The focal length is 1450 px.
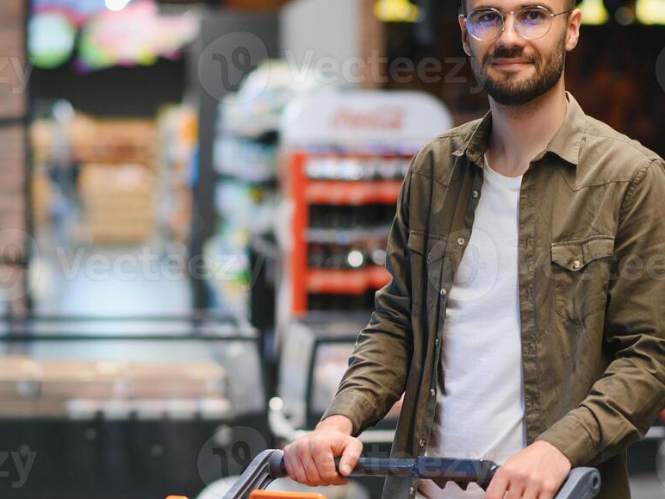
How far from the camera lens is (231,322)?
543 centimetres

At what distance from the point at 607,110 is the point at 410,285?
53.0ft

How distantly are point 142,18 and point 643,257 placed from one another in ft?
61.6

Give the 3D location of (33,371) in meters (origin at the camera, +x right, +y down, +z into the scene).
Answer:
(-1.02, 0.41, 4.91)

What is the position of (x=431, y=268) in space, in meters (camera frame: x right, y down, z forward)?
(0.15, 0.03, 2.14)

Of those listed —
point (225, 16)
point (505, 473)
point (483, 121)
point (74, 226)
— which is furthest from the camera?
point (74, 226)

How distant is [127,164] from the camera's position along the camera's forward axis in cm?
3851

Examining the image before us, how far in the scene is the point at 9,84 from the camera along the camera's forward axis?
362 inches

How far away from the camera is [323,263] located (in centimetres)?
885

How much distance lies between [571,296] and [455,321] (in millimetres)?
182

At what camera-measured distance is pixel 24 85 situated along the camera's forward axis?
9.30m

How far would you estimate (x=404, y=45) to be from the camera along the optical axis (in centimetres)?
1667

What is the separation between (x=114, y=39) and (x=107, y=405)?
52.3 feet

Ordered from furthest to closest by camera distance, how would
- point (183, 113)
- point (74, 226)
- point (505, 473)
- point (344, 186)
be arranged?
point (74, 226), point (183, 113), point (344, 186), point (505, 473)

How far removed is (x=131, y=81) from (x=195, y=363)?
85.3ft

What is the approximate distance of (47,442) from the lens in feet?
15.4

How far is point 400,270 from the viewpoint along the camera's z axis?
7.34ft

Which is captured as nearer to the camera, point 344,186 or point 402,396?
point 402,396

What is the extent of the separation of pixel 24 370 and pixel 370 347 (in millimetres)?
2942

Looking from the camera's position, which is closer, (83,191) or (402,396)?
(402,396)

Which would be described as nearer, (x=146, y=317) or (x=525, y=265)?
(x=525, y=265)

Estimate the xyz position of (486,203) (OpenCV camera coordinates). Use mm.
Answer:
(224, -66, 2123)

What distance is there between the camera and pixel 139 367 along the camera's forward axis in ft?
16.8
